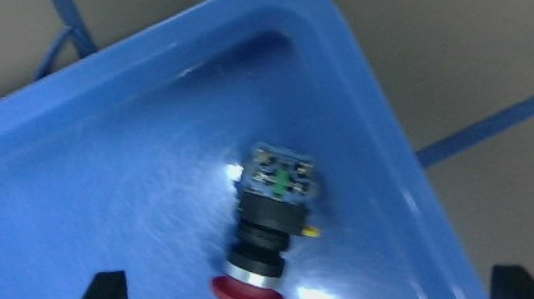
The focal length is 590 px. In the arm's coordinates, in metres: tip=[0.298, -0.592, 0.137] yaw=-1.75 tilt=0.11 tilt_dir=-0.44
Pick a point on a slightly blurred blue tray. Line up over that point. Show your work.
Slightly blurred blue tray: at (76, 193)
Going straight down, the gripper lands at: (277, 187)
Gap right in the image: about -0.098 m
Gap up in the image: about -0.004 m
Image right, in the arm's axes = (cos(yaw), sin(yaw)) = (cos(-1.75), sin(-1.75)) = (-0.178, -0.984)
Image up, in the arm's axes = (-sin(yaw), cos(yaw)) = (0.984, -0.178)
Move = gap right * image right + gap up * image up = -0.098 * (-0.178, -0.984) + (-0.004) * (0.984, -0.178) = (0.014, 0.097) m
New position = tip + move = (0.298, -0.592) + (0.014, 0.097) = (0.312, -0.495) m
Distance to move = sqrt(0.014^2 + 0.097^2) = 0.098 m
Lined up before moving (within 0.02 m)? 0.098 >= 0.02, so no
